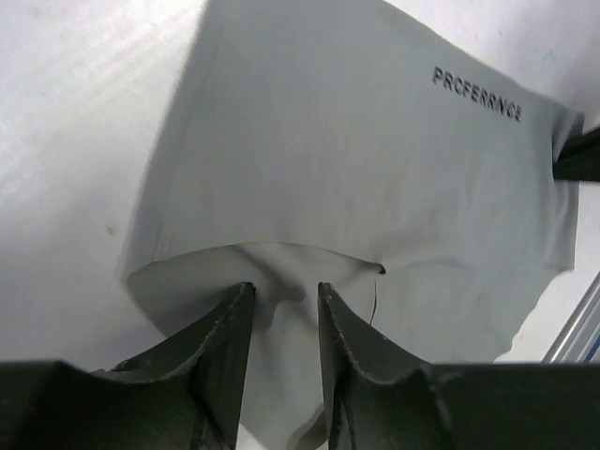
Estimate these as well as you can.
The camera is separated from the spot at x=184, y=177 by 13 cm.
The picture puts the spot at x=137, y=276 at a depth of 13 cm.
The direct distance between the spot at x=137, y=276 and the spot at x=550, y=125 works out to 27 cm.
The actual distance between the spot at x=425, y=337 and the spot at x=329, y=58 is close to 17 cm.
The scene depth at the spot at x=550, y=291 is 30 cm.
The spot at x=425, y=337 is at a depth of 22 cm.
